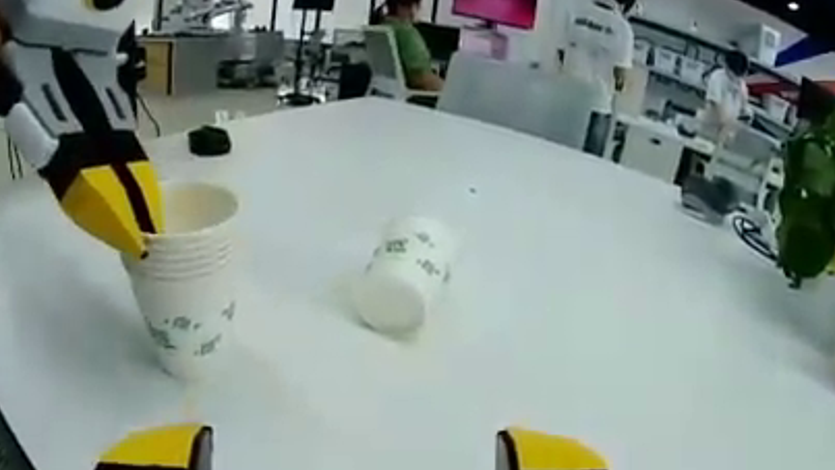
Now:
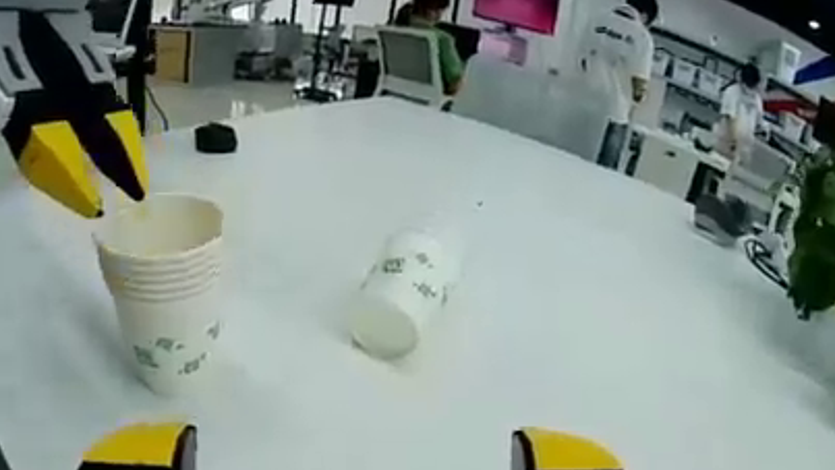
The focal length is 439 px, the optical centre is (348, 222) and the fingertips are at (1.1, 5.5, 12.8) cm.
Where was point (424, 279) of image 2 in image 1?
[427, 257]
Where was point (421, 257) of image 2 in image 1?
[423, 237]
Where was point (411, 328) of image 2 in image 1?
[417, 304]
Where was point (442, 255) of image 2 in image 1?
[443, 234]
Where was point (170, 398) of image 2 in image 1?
[187, 382]
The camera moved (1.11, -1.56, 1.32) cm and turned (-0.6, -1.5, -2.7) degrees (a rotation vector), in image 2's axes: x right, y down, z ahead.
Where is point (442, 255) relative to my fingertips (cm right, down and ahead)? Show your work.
In image 1: (443, 234)
Lens distortion: small
Corrected for the turn = (443, 234) rotated by (0.6, 1.5, 2.7) degrees = (455, 234)
Parallax in y = 234 − 255 = -21 px
Pixels from centre = 234 − 222 = 12 px
Depth = (focal length × move down − pixels from centre × move ahead) ÷ parallax = (439 × (-1.56) − 12 × 1.32) ÷ (-21) = (-684.84 − 15.84) ÷ (-21) = -700.68 ÷ (-21) = 33.4 cm
Right of the camera ≈ 7.3 cm
Down from the camera ≈ 2.6 cm
Offset = (right, down, depth) − fingertips = (7.3, 2.6, 33.4) − (1.1, 5.5, 12.8) = (6.2, -2.9, 20.6) cm
Between the fingers? no
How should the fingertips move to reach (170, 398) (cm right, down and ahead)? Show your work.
In image 1: (187, 382)
Lens distortion: too large to triangulate
Depth by eye ≈ 24.4 cm
Right of the camera ≈ -11.2 cm
Down from the camera ≈ 11.1 cm
Offset = (right, down, depth) − fingertips = (-11.2, 11.1, 24.4) − (1.1, 5.5, 12.8) = (-12.3, 5.6, 11.6) cm
Between the fingers? no
